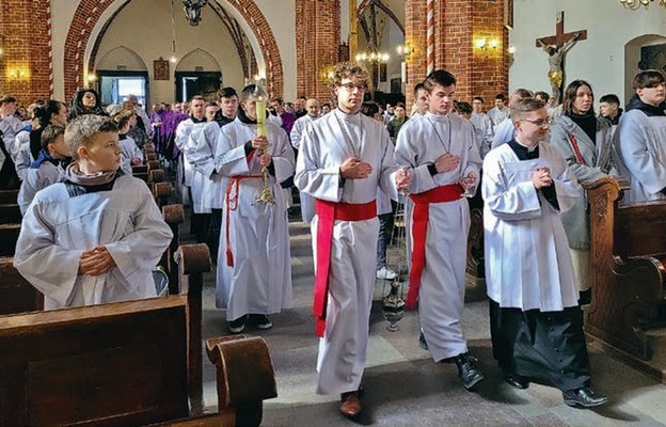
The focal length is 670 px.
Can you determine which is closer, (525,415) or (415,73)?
(525,415)

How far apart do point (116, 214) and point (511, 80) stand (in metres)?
20.5

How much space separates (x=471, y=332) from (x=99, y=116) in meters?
3.37

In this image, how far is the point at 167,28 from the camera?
3103cm

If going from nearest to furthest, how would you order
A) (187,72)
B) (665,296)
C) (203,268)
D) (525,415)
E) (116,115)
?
(203,268), (525,415), (665,296), (116,115), (187,72)

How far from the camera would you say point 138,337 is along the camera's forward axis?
2.28m

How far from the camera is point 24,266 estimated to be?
2.92 meters

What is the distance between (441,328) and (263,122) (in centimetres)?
187

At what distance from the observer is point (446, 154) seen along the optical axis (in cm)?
431

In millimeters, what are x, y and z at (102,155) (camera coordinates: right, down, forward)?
(-1035, -262, 3000)

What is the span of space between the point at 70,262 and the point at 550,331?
2786 millimetres

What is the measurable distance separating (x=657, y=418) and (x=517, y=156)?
5.56 ft

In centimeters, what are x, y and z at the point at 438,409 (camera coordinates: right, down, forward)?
(61, 114, 389)

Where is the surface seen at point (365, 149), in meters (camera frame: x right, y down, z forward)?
(0.20, -0.38, 4.03)

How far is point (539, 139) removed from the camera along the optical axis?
412 cm

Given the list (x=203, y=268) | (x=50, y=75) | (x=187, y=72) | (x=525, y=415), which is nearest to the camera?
(x=203, y=268)

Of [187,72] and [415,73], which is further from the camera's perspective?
[187,72]

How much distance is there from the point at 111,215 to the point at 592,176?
371 cm

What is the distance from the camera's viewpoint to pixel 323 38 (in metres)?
19.0

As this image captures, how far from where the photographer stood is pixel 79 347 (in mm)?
2133

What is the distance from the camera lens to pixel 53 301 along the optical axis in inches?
122

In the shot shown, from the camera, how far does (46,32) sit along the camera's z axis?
708 inches

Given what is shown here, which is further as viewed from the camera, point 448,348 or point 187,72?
point 187,72
